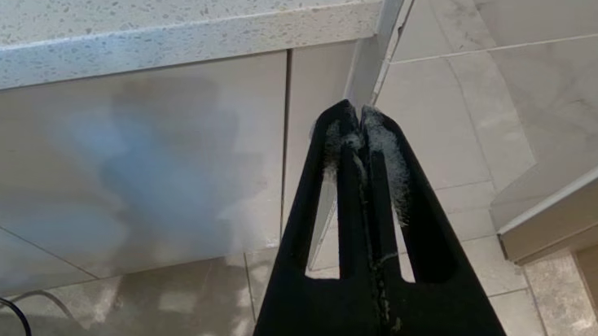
Compare the depth of the spot at pixel (208, 319) and the spot at pixel (73, 46). Which is farther?
(A) the spot at pixel (208, 319)
(B) the spot at pixel (73, 46)
A
Which of the spot at pixel (197, 8) and the spot at pixel (60, 194) is the camera farther from?
(A) the spot at pixel (197, 8)
(B) the spot at pixel (60, 194)
B
Find the depth of the spot at pixel (110, 14).
(A) 59.5 centimetres
(B) 29.0 centimetres
(C) 14.2 centimetres
(D) 121.8 centimetres
B
Tell me how far into the scene the spot at pixel (41, 254) sits, measured from the camera.
(A) 42.1 centimetres
(B) 73.4 centimetres
B
How far does the spot at pixel (459, 18) lie from the point of view of this shot?
(A) 12.1 centimetres
(B) 30.0 centimetres
(C) 19.1 centimetres
(D) 47.3 centimetres
B
Between the spot at pixel (73, 46) and the spot at pixel (197, 8), how far is it?
(A) 13.2 centimetres
(B) 3.9 centimetres
(C) 2.1 centimetres
(D) 7.1 centimetres
D
Distance, the spot at pixel (459, 18) to the spot at pixel (60, 194)?
(A) 43.4 centimetres
(B) 78.2 centimetres
(C) 24.1 centimetres
A
